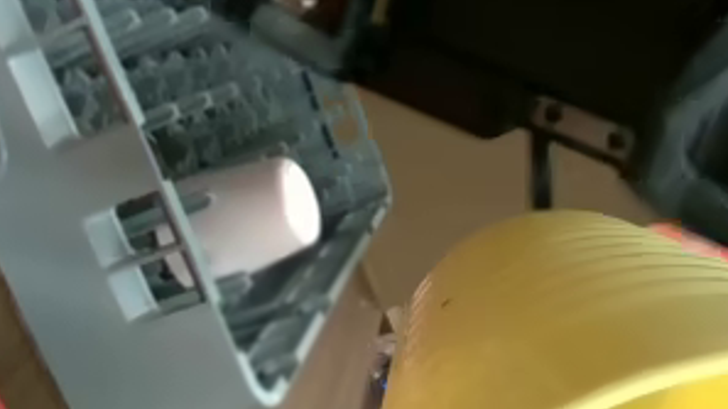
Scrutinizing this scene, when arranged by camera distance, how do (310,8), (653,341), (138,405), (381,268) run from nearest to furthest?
(653,341) < (310,8) < (138,405) < (381,268)

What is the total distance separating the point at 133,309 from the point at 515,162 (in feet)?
2.07

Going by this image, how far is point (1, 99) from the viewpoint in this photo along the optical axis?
38.0 centimetres

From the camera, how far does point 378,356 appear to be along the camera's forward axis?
3.192 feet

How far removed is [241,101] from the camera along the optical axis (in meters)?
0.67

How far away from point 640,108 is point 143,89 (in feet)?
1.40

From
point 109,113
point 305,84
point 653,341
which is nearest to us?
point 653,341

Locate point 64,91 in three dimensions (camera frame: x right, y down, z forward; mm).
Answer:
(-144, -54, 385)

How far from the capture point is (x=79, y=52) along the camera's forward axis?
37.6 cm

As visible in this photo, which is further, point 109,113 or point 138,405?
point 138,405

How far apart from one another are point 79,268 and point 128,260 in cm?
2.6

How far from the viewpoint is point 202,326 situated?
39.5 cm

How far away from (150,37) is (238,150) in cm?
14.1

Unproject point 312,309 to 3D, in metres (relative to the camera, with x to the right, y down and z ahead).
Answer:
(-0.035, 0.072, 0.538)

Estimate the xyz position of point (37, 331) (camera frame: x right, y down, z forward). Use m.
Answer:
(-0.168, 0.066, 0.408)

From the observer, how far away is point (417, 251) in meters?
1.01

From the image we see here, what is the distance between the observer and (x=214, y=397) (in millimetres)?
406

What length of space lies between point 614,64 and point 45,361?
32.7 cm

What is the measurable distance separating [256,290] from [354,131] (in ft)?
0.89

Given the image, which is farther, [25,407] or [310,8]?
[25,407]

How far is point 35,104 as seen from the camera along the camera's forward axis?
1.248 feet

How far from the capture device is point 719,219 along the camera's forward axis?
17.6cm
